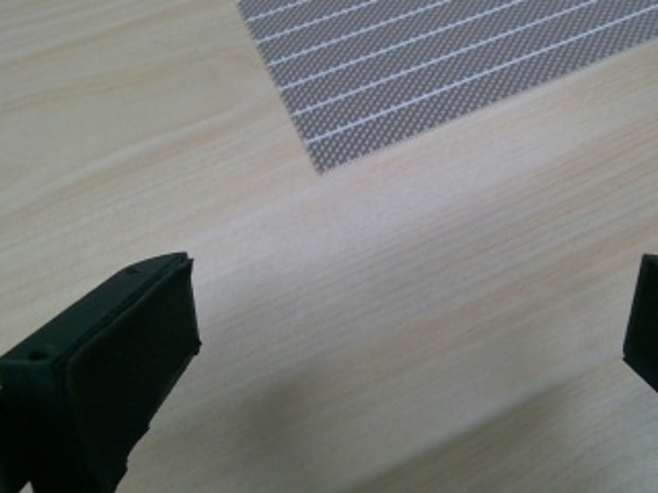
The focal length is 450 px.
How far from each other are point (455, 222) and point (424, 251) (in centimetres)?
1.3

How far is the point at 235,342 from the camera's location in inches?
4.90

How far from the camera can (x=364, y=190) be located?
0.455 ft

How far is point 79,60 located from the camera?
177 mm

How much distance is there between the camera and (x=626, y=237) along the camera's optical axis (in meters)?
0.121

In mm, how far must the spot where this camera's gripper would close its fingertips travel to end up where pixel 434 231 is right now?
24

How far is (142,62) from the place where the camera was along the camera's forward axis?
17.3 cm

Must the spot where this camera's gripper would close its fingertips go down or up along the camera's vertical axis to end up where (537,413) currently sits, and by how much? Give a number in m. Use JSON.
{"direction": "down", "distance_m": 0.034}

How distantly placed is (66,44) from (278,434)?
0.168m

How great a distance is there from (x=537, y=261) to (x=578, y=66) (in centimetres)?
7.8

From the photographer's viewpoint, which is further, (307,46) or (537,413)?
(307,46)

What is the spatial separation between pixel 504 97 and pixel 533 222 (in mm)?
48

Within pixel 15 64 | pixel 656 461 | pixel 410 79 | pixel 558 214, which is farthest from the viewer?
pixel 15 64

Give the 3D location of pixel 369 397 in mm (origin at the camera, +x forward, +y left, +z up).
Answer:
(114, -10, -39)

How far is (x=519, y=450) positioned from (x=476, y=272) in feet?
0.153

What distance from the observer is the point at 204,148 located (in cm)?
15.2

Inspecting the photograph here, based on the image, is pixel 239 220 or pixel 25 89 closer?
pixel 239 220

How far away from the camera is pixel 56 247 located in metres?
0.144

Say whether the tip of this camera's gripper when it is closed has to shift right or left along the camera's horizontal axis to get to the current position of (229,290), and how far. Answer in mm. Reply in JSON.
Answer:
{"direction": "left", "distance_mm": 48}

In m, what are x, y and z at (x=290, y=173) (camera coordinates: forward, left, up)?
(0.144, 0.012, 0.023)

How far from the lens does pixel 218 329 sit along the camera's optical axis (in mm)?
126

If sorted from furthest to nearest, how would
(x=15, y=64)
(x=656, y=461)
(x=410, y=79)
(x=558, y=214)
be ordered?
(x=15, y=64), (x=410, y=79), (x=558, y=214), (x=656, y=461)

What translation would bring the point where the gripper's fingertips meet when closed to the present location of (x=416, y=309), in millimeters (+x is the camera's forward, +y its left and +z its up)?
(9, -4, -10)

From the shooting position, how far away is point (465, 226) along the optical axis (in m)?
0.129

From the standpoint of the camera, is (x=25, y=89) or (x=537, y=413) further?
(x=25, y=89)

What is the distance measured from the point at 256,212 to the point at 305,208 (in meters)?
0.015

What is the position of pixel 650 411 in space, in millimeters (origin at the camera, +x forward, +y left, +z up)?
(103, -80, -41)
